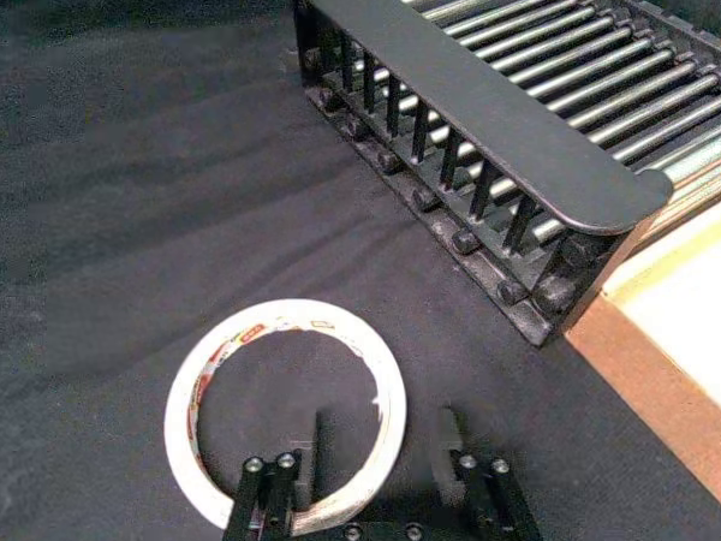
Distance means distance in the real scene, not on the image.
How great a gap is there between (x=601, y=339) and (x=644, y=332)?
0.85 inches

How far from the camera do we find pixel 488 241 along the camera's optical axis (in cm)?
20.6

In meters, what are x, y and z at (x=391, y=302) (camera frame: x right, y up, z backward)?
(0.014, -0.014, -0.214)

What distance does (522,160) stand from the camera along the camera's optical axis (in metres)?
0.143

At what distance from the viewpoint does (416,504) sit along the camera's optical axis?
0.167 m

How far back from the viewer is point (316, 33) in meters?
0.266

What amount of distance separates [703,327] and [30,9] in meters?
0.506

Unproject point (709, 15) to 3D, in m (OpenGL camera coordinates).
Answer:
(0.218, 0.159, -0.300)

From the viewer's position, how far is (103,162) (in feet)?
0.899

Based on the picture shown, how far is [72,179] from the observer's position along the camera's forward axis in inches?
10.52

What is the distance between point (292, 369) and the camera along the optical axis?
196mm

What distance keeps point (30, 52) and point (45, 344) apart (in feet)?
0.841

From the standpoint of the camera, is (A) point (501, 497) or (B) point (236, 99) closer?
(A) point (501, 497)

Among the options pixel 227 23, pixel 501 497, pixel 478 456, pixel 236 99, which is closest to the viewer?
pixel 501 497

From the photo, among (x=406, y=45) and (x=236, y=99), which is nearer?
(x=406, y=45)

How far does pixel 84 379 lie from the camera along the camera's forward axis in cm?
19.7

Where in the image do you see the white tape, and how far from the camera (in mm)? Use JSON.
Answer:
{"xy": [286, 313], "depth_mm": 203}

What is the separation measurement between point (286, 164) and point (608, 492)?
0.216 meters
